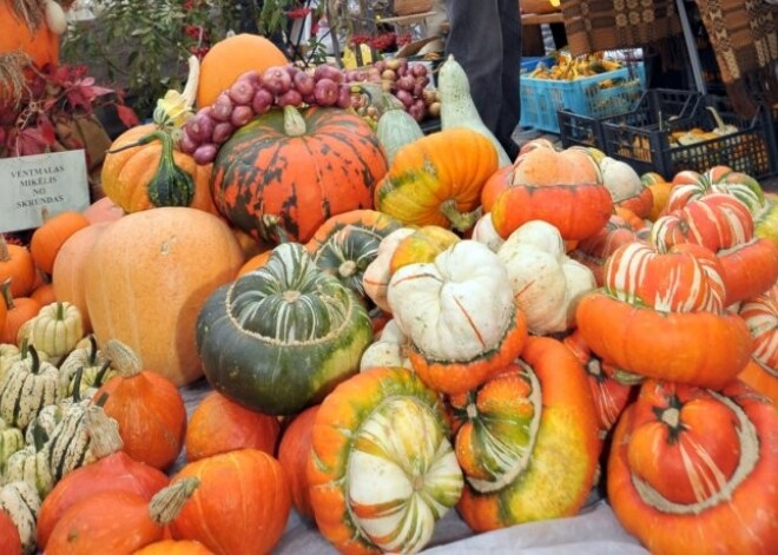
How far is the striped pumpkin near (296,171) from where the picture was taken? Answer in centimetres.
About 188.7 centimetres
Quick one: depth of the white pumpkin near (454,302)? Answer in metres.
About 1.362 metres
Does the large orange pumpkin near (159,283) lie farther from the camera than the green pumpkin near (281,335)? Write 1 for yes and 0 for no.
1
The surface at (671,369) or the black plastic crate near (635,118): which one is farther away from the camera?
The black plastic crate near (635,118)
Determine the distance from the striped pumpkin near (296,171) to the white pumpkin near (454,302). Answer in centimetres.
About 60.1 centimetres
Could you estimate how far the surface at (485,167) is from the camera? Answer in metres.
About 1.819 metres
